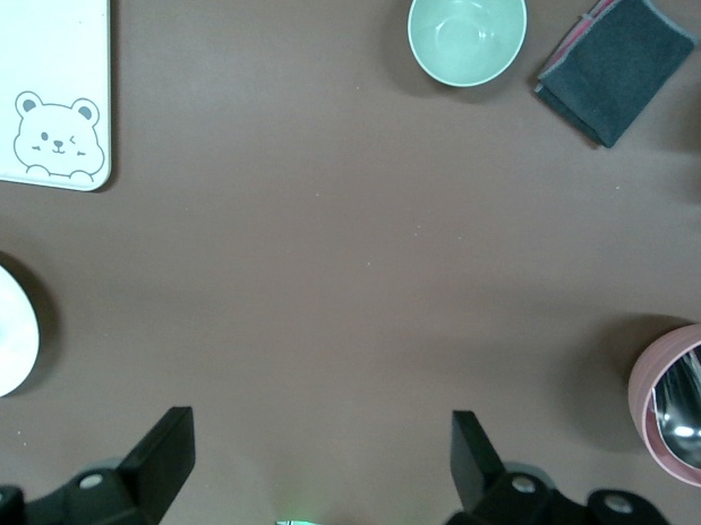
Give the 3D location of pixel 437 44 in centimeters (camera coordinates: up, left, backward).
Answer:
(24.7, -9.8, -49.1)

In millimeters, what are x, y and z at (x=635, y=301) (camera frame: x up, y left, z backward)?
(-50, -363, -550)

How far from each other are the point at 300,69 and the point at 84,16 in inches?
10.28

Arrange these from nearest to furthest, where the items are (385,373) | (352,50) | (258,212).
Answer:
1. (352,50)
2. (258,212)
3. (385,373)

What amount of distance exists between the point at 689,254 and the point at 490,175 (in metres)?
0.266

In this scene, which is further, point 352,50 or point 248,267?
point 248,267

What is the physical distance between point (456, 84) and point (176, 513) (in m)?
0.714

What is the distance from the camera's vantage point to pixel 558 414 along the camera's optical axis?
0.590 m

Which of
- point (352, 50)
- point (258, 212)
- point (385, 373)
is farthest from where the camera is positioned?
point (385, 373)

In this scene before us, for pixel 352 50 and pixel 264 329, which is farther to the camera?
pixel 264 329

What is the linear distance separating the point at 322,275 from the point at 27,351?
1.339 ft

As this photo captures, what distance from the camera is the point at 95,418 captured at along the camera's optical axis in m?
0.634

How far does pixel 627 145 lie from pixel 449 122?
0.213m

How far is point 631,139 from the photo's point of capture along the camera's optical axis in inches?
20.00

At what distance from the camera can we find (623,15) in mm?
468

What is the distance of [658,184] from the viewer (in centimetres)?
51.7

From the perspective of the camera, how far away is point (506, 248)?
545 mm

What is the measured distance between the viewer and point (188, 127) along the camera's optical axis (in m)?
0.535

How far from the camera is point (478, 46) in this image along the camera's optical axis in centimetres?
48.8

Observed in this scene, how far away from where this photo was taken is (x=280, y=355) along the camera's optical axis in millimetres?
595

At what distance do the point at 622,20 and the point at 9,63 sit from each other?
71.1 cm

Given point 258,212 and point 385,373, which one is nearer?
point 258,212

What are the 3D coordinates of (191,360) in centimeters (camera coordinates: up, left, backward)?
(-13.5, 21.9, -60.5)
